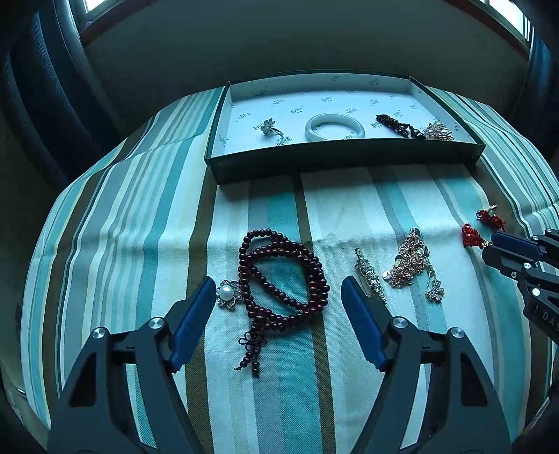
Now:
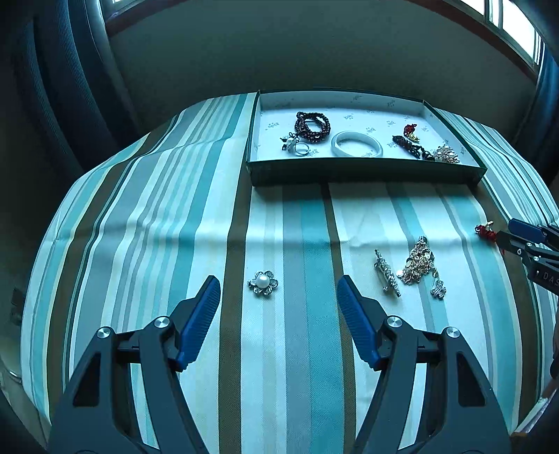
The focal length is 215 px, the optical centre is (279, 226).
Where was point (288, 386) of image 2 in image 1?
[257, 407]
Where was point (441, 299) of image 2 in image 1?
[438, 302]
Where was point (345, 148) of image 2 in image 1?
[321, 133]
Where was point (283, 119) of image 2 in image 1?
[256, 108]
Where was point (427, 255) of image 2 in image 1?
[420, 250]
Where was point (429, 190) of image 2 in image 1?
[421, 172]
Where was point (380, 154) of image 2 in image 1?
[361, 136]
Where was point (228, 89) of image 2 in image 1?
[205, 84]
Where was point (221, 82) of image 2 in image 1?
[199, 78]
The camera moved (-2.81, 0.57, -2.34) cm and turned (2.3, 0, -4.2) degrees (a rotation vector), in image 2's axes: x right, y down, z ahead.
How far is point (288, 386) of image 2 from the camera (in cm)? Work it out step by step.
In image 1: (257, 407)
Lens distortion: too large to triangulate
Depth ≈ 11.7 cm
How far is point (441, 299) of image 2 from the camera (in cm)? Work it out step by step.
In image 1: (438, 302)
Lens distortion: too large to triangulate
Depth ≈ 13.9 cm
